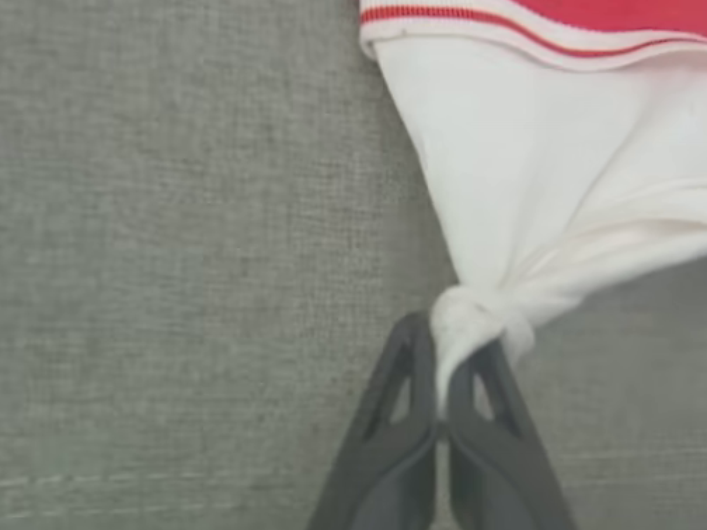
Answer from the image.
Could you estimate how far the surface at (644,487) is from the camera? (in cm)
16.4
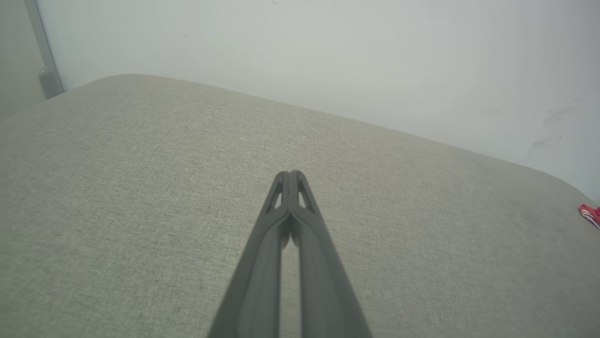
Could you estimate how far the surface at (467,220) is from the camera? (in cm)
28.9
